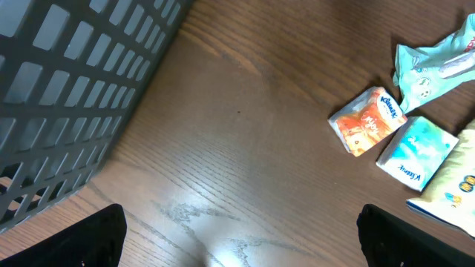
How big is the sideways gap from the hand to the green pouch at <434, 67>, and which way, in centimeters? 21.6 cm to the right
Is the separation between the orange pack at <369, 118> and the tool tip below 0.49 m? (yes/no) Yes
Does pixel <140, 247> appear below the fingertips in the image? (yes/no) Yes
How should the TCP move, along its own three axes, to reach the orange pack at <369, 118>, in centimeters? 15.0 cm to the right, 3.2 cm down, 18.3 cm forward
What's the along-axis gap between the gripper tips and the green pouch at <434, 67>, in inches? 7.8 in
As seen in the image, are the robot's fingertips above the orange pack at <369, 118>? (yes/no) No
